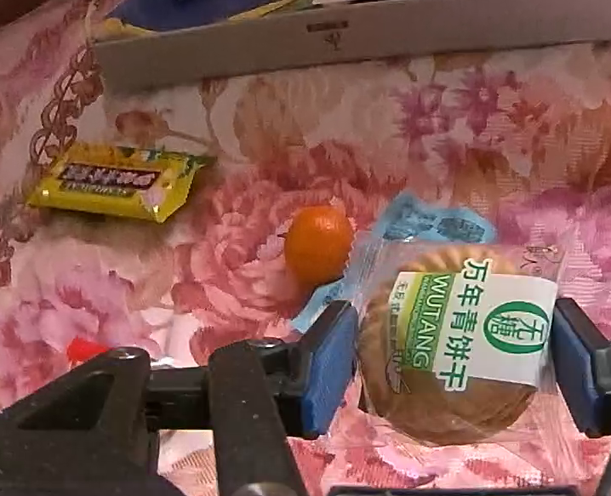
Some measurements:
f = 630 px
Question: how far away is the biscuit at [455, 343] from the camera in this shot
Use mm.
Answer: 128 mm.

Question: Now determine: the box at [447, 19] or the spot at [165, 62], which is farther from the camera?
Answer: The spot at [165, 62].

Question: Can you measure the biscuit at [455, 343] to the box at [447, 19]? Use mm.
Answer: 231 mm.

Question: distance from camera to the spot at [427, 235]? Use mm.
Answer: 290 mm.

